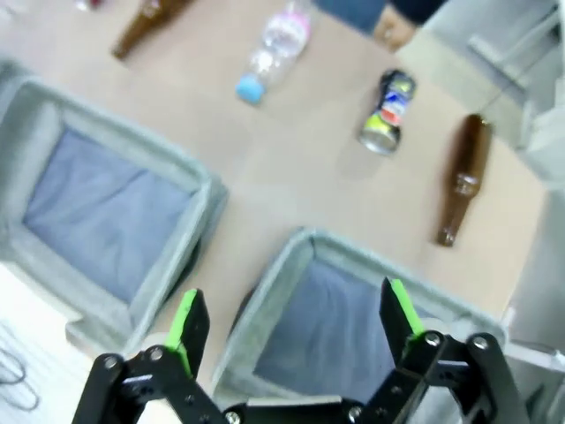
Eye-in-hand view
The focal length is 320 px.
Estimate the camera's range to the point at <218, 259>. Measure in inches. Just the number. 14.3
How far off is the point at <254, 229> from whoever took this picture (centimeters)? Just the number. 37.3
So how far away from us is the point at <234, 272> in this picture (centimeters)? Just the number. 36.5
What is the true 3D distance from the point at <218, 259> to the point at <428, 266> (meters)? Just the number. 0.267
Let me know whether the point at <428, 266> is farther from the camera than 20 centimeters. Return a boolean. true
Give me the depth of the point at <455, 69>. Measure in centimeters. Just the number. 132.9
